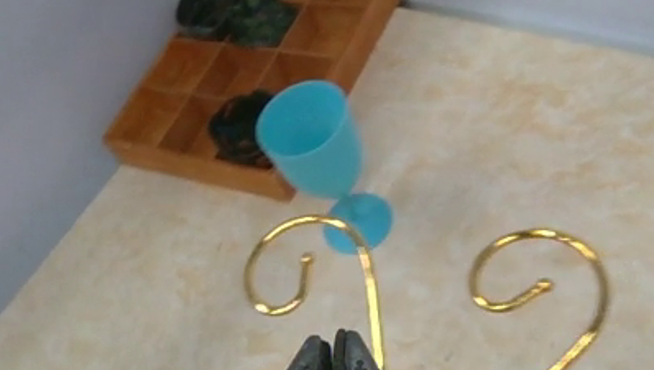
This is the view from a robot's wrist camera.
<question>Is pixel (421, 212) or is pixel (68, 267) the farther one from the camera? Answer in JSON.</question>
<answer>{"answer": "pixel (68, 267)"}</answer>
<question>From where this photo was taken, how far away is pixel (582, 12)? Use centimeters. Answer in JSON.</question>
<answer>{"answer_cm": 79.4}</answer>
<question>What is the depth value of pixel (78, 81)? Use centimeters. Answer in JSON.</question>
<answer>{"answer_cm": 88.5}</answer>
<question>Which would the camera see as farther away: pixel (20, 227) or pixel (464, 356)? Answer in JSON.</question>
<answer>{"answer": "pixel (20, 227)"}</answer>
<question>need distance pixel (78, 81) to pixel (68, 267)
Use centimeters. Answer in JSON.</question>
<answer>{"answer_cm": 22.6}</answer>
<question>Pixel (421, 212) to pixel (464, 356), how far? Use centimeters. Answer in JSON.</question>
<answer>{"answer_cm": 16.4}</answer>
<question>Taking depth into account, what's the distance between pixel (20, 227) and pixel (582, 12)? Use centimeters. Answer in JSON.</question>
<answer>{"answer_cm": 70.4}</answer>
